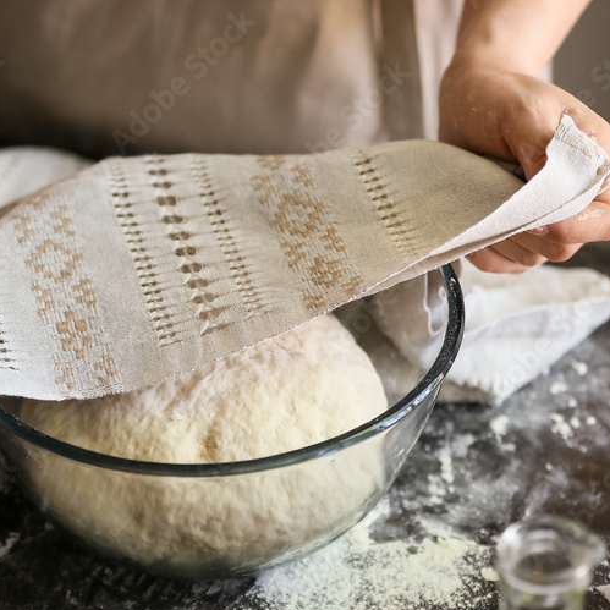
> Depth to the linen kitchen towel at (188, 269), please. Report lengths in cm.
70.6 cm
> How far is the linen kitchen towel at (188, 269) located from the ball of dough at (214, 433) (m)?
0.085 m
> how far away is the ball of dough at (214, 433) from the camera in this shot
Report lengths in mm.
694 mm
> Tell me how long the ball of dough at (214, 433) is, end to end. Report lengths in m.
0.178 m
